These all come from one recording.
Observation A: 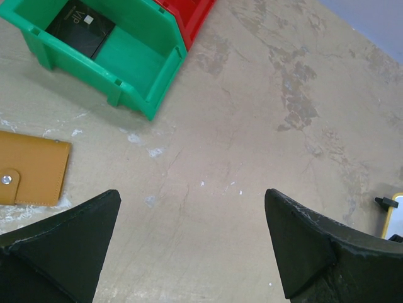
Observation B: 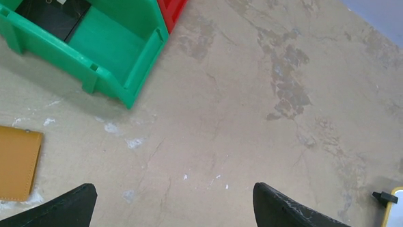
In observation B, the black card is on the left.
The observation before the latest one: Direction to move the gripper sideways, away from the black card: right.
